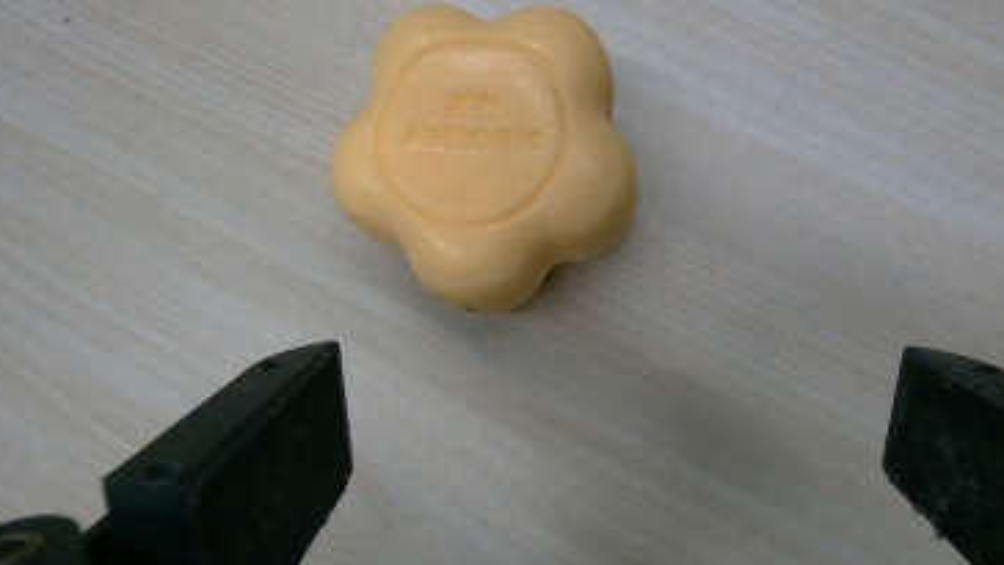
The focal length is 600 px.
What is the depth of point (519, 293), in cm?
11.9
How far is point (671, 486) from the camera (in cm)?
14.4
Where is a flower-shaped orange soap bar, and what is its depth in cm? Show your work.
Location: (481, 166)
Endpoints: (335, 190), (608, 123)
Size in pixels = √((608 - 335)² + (190 - 123)²) = 281 px
Real size ≈ 5.9 cm
Distance from the camera = focal length × real size / size in pixels = 600 × 5.9 / 281 = 12.6 cm
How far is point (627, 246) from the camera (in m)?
0.15
